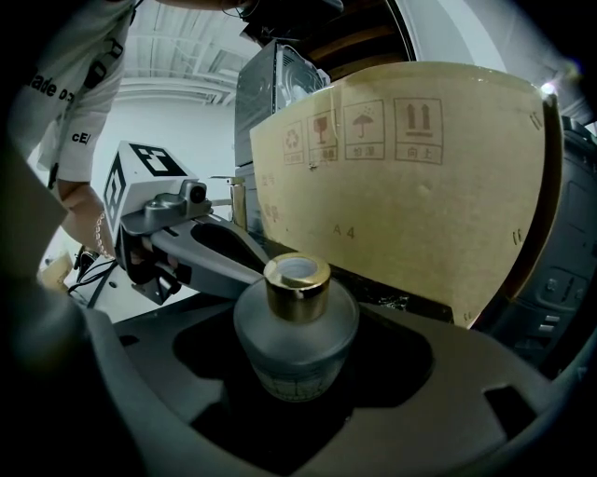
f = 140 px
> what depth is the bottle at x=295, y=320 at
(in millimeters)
Somewhere near 64 mm.
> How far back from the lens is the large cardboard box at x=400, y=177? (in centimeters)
Its depth is about 12.9 cm.
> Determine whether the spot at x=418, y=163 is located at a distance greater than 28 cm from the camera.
no
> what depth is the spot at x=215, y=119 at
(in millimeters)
Maybe 1761 mm.
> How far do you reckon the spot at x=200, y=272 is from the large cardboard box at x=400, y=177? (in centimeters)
They're about 20.7 cm apart.
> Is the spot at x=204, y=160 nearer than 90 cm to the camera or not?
no
